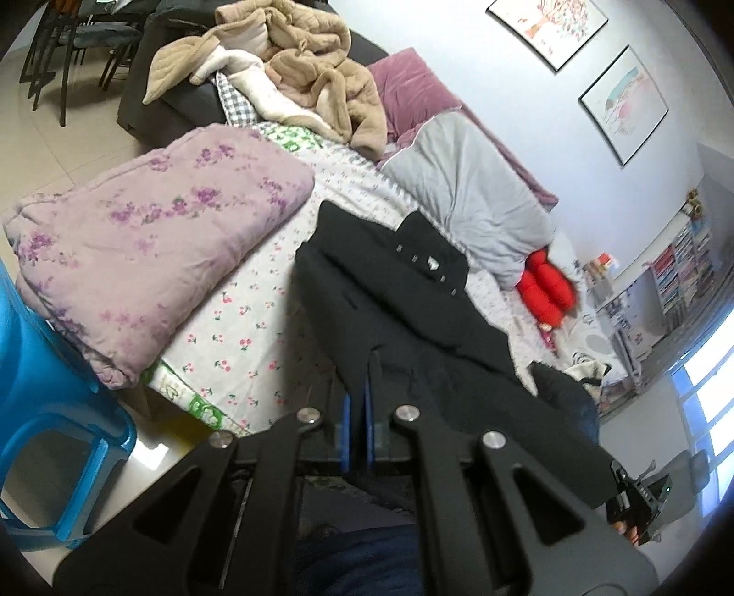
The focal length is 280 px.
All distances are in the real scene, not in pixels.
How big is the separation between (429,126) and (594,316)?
4.265 feet

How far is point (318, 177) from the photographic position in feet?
2.362

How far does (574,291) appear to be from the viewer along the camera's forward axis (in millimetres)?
1124

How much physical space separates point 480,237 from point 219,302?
1006 mm

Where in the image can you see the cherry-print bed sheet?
(238,330)

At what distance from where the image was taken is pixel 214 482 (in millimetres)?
52

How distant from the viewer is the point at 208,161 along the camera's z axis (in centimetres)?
42.8

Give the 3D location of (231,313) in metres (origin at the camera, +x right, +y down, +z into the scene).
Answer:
(-0.162, 0.028, 0.347)

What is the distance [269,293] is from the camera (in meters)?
0.405

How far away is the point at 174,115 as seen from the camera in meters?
0.768

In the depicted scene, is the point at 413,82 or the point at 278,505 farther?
the point at 413,82

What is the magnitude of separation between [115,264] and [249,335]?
0.192m

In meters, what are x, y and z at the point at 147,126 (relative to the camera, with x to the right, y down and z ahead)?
(-0.917, -0.729, 0.835)

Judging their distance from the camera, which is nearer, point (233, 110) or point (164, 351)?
point (164, 351)

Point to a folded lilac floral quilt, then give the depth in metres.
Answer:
(151,247), 0.261 metres

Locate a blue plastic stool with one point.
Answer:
[50,404]

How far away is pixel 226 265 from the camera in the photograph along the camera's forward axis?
13.20 inches

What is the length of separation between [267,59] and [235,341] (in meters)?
1.059

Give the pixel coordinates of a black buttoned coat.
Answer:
[413, 312]

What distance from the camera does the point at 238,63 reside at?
66.8cm

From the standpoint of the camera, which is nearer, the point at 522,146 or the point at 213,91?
the point at 213,91
